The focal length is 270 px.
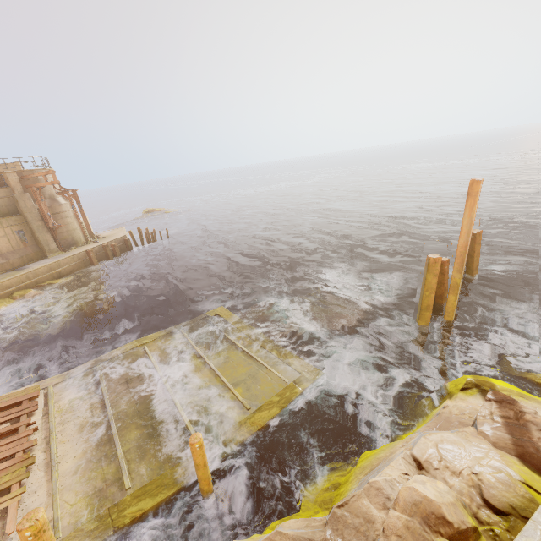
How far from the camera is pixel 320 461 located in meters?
7.11

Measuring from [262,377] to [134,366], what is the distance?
16.6 feet

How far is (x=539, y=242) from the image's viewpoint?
1803 centimetres

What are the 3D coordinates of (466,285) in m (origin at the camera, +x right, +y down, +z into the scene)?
(9.78, 0.74, 13.52)

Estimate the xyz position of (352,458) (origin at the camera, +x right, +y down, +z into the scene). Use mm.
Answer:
(1980, 4566, 6566)

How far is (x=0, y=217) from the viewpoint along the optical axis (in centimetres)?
2045

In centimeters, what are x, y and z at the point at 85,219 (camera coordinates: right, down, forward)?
(-1838, -509, 2692)

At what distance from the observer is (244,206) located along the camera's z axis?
51562 mm

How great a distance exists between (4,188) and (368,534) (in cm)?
2947

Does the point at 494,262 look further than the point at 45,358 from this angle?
Yes

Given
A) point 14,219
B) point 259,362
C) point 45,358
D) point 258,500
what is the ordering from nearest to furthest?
point 258,500
point 259,362
point 45,358
point 14,219

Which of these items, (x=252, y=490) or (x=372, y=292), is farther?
(x=372, y=292)

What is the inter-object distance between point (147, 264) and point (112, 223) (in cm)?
3689

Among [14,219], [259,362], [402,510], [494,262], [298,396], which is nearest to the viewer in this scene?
[402,510]

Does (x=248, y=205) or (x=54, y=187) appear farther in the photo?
(x=248, y=205)

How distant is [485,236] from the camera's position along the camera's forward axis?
20359 mm

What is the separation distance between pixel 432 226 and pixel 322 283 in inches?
563

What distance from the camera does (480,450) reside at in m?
4.88

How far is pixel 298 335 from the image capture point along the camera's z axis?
1123 cm

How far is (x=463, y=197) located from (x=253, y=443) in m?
38.2

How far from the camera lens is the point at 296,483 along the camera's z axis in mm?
6531

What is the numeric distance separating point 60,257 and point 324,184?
58.4 meters

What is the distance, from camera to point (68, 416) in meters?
8.31
